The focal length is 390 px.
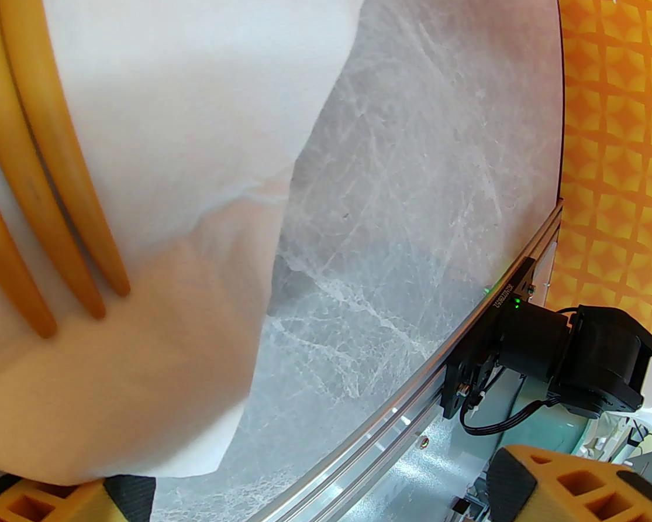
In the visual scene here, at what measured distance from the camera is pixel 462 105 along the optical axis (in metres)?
0.18

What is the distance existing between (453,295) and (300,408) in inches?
5.02

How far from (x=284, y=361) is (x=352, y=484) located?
0.13 metres

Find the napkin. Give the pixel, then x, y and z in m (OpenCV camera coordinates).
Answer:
(180, 107), at (-0.032, -0.034, 0.078)

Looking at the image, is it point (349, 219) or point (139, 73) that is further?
point (349, 219)

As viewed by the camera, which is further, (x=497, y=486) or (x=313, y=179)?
(x=313, y=179)

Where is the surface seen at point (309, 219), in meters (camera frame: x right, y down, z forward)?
(-0.005, -0.013, 0.119)

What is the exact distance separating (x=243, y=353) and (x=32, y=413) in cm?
5.7

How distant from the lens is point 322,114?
0.11m

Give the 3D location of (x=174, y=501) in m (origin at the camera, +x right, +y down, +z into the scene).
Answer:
(-0.050, 0.081, 0.106)

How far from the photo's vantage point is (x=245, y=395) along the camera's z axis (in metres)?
0.10

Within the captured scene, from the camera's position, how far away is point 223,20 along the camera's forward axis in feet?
0.26

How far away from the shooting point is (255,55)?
8.8cm

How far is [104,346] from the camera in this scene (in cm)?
7.4

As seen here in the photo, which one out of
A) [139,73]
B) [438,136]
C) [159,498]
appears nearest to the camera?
[139,73]

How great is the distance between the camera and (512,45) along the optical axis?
220 millimetres

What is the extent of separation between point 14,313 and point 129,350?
2.8 centimetres

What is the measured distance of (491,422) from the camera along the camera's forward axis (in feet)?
1.71

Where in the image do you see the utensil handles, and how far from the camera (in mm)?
(21, 154), 51 mm
